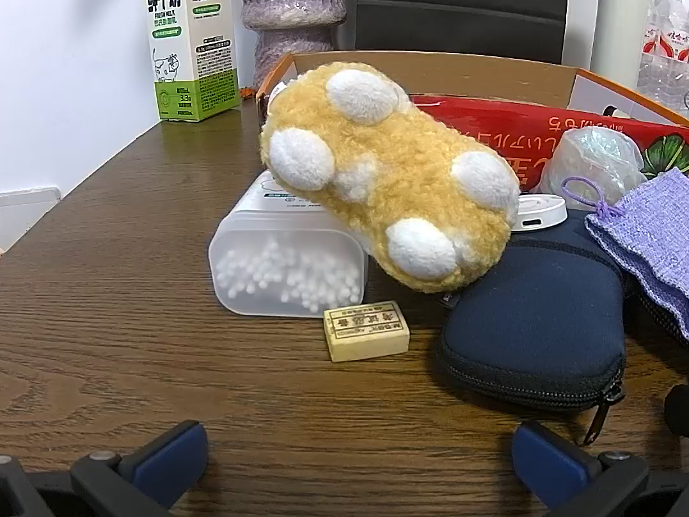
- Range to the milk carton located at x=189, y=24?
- Its depth is about 40 centimeters.
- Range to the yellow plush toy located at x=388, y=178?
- Its depth is about 15 centimeters.
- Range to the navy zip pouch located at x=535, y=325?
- Its depth is about 16 centimeters.
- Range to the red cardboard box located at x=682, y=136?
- Its depth is about 28 centimeters.
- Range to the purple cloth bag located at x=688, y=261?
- Its depth is about 18 centimeters.
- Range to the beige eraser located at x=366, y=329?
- Its depth is about 18 centimeters.
